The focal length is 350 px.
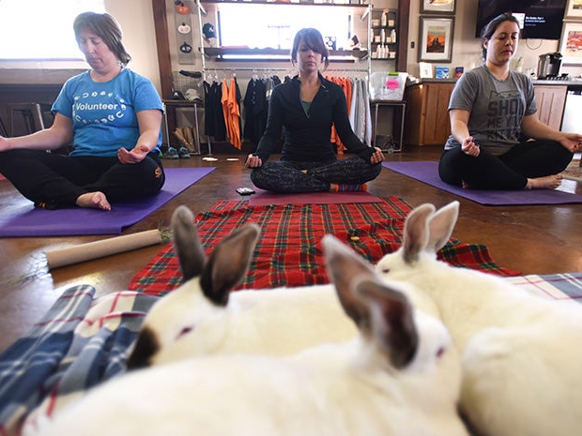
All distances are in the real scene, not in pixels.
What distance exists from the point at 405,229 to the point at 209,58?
5294mm

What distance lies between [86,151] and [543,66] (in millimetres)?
6070

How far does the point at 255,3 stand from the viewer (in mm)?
4696

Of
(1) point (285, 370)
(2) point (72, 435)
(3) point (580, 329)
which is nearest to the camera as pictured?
(2) point (72, 435)

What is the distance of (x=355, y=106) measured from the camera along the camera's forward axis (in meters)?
4.84

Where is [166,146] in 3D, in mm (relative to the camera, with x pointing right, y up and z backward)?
(-1876, 1079, -5280)

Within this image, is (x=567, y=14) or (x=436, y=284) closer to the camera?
(x=436, y=284)

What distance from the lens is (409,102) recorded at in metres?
5.32

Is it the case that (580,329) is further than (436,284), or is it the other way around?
(436,284)

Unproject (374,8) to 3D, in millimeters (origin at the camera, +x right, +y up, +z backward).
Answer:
(1229, 3087, -5078)

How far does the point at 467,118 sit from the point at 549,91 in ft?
12.6

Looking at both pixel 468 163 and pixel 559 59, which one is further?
pixel 559 59

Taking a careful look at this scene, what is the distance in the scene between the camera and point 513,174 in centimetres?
205

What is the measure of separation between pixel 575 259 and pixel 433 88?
4349 mm

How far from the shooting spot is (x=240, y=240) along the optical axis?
49cm

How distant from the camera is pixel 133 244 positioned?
4.00 ft

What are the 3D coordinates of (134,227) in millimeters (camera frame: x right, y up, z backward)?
(-670, -40, -1504)

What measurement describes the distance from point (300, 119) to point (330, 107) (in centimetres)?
22

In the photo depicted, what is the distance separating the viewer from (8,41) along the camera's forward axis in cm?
511

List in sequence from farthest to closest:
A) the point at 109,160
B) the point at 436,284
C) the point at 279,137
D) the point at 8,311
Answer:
the point at 279,137
the point at 109,160
the point at 8,311
the point at 436,284

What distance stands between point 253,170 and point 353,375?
1.87m

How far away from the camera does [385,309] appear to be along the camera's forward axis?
1.03 ft

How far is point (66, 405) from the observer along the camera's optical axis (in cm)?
49
